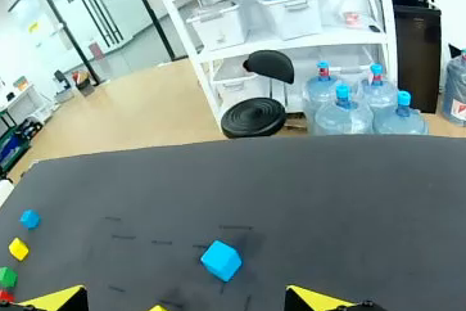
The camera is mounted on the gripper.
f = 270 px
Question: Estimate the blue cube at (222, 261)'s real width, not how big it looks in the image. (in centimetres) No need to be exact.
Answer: About 4 cm

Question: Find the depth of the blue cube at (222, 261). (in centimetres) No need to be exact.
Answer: About 28 cm

